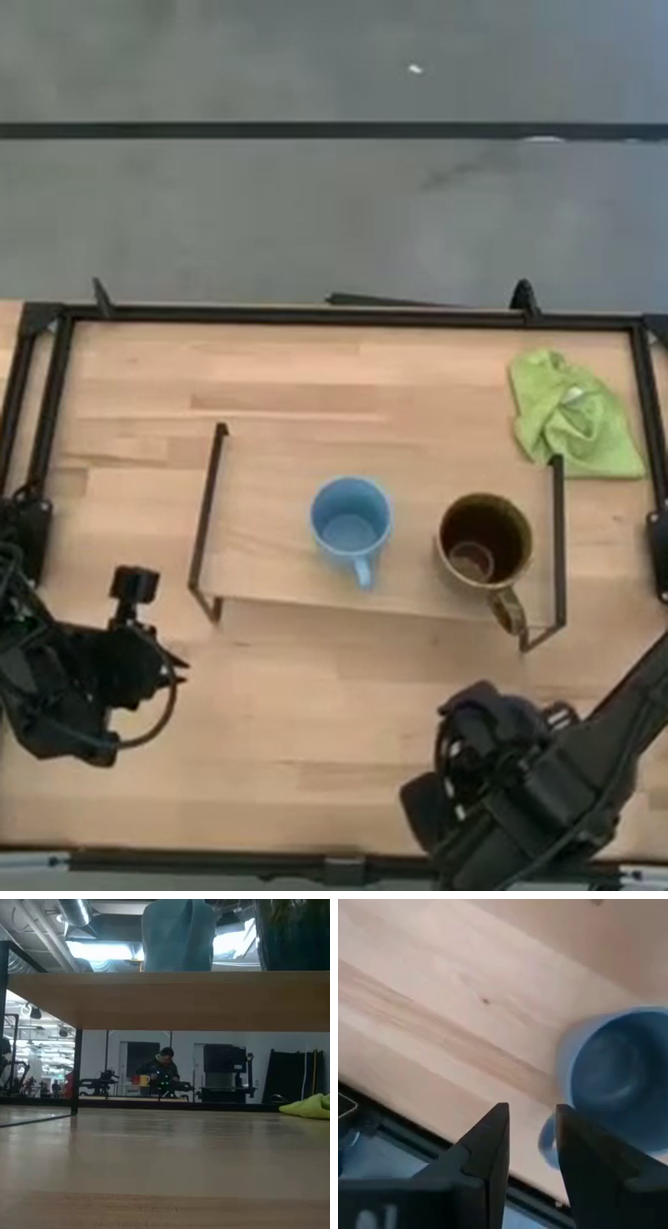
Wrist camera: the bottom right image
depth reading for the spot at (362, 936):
0.25 m.
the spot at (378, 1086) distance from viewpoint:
0.27 m.
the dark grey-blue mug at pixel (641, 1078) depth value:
0.25 m.
